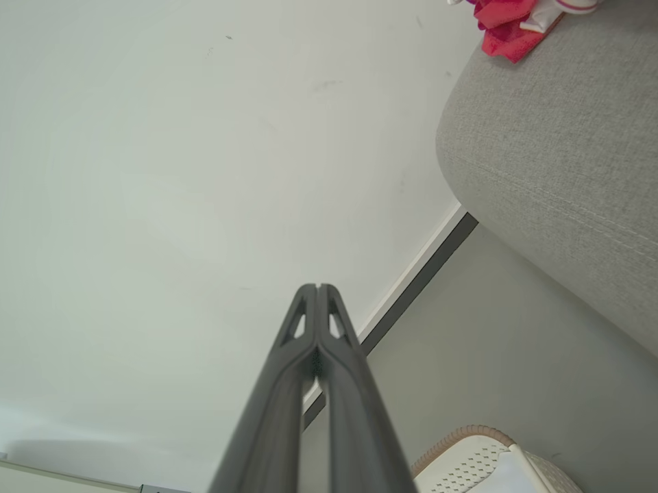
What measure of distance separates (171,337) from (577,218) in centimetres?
80.2

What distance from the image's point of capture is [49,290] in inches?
26.18

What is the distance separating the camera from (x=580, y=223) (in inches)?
8.46

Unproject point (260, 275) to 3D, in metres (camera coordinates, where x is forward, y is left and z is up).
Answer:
(0.731, 0.155, -0.064)

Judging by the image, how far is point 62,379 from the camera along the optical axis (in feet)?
2.52

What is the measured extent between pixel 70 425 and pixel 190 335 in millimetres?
480

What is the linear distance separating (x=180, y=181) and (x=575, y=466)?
2.472 ft

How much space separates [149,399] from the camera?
0.84 m

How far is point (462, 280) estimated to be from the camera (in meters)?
0.73

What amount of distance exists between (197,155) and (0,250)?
0.44 meters

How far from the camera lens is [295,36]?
550mm

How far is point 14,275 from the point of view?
2.087 feet

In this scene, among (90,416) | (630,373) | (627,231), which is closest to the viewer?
(627,231)

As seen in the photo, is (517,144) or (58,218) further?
(58,218)

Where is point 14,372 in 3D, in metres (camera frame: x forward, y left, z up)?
(0.733, 0.758, -0.302)

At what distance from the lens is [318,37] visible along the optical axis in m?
0.56

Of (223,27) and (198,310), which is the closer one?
(223,27)

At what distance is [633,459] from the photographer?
35.9 cm

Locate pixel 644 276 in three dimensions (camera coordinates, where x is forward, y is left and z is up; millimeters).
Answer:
(179, -173, -16)

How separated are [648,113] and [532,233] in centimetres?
11.5

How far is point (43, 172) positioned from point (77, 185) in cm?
5.6

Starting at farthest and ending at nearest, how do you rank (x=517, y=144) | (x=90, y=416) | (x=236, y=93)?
(x=90, y=416) → (x=236, y=93) → (x=517, y=144)

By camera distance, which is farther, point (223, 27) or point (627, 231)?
point (223, 27)
